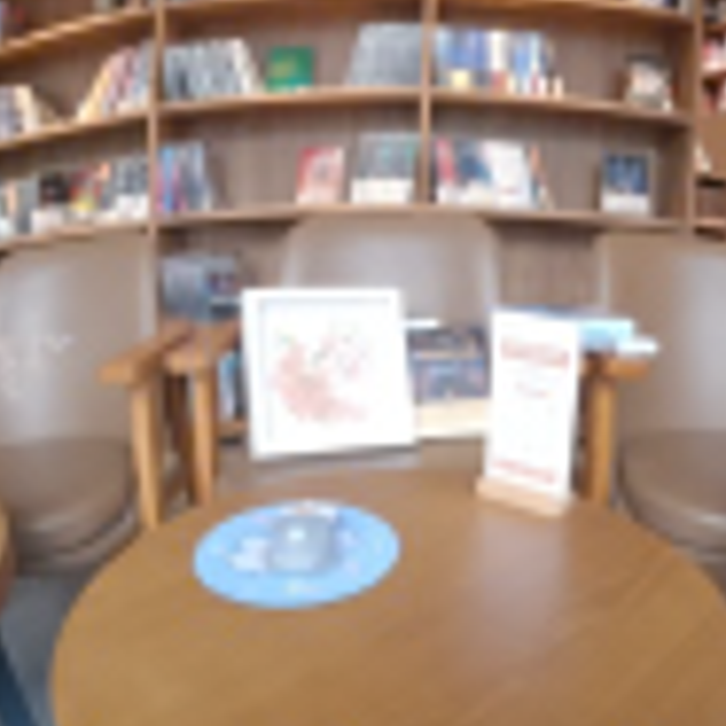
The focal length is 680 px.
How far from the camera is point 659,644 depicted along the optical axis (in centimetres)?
48.5

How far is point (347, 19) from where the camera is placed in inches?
88.07

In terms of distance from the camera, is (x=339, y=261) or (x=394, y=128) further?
(x=394, y=128)

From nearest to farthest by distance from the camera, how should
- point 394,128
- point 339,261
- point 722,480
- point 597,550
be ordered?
point 597,550
point 722,480
point 339,261
point 394,128

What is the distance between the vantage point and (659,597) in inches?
21.58

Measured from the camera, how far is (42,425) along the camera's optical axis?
1341mm

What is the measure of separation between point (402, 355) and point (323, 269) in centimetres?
27.1

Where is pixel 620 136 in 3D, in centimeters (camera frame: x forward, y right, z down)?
(229.3, 88.6, -87.2)

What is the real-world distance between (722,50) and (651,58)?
2070mm

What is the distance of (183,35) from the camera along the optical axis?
221.3 centimetres

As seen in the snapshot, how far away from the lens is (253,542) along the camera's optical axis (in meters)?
0.670

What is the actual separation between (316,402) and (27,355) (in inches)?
26.65

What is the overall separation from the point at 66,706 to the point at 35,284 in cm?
115.4

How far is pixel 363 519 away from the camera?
0.718 metres

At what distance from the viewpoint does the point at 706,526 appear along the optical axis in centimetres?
90.4

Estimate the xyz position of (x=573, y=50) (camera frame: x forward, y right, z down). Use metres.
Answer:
(2.214, 0.687, -1.171)

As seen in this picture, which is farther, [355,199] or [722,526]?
[355,199]

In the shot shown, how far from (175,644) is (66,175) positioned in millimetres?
2247

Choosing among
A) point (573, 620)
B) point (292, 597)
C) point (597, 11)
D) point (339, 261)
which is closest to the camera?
point (573, 620)

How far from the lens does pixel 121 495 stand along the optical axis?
1086 mm

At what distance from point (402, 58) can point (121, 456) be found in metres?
1.513

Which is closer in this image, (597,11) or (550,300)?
(597,11)

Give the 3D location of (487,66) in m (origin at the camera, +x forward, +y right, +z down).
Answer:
(2.010, 0.347, -0.963)
